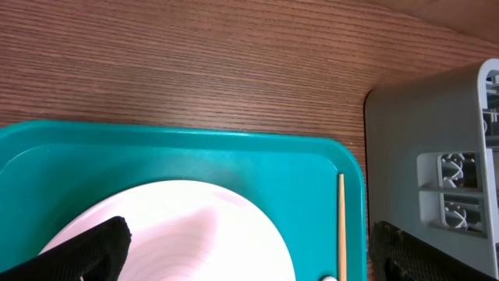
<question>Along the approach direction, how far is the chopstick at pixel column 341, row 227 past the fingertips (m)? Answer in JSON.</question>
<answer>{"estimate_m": 0.113}</answer>
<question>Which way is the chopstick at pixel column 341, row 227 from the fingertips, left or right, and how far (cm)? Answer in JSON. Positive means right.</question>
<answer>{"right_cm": 9.0}</answer>
